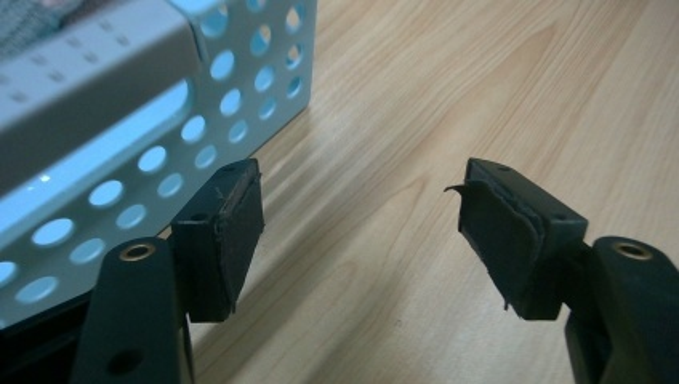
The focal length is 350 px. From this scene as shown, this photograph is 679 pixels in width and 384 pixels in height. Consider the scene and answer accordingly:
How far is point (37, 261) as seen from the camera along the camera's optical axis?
88 mm

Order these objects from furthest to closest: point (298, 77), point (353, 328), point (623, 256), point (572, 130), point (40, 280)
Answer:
point (572, 130) > point (298, 77) > point (353, 328) > point (40, 280) > point (623, 256)

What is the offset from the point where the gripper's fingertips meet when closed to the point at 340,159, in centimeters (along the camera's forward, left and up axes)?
(4.3, 0.4, 1.0)

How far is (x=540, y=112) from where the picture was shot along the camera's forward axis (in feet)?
0.568

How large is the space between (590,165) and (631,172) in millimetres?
19

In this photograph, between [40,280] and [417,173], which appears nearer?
[40,280]

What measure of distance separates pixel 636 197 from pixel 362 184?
0.402 feet

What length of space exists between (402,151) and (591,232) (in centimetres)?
8.5

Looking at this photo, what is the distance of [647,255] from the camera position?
64 mm

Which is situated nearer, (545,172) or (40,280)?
(40,280)

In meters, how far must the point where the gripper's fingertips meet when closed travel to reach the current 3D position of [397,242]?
0.039

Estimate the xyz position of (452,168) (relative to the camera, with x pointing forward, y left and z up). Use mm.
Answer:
(153, -49, 10)

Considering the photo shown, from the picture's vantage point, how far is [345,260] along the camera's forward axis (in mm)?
129

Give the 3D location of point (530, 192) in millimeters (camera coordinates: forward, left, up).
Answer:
(81, -45, 0)

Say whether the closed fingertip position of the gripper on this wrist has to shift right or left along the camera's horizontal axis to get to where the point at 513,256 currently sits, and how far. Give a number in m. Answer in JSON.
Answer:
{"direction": "right", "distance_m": 0.035}

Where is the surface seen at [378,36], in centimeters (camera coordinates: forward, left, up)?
(19.2, -2.2, 8.7)

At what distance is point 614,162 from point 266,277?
0.165 meters

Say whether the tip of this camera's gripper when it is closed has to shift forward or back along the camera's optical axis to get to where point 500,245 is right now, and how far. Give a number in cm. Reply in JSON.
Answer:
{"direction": "back", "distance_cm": 2.3}

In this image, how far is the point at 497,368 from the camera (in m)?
0.115

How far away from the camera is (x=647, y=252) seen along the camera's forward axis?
6.5 cm

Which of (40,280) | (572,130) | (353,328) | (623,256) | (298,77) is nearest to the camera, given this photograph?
(623,256)

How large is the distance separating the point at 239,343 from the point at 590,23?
264 mm

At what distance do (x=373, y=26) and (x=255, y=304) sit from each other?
161 millimetres

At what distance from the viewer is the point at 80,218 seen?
0.091 meters

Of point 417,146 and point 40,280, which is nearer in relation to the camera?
point 40,280

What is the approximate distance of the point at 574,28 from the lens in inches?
8.28

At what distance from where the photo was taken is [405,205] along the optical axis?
142 mm
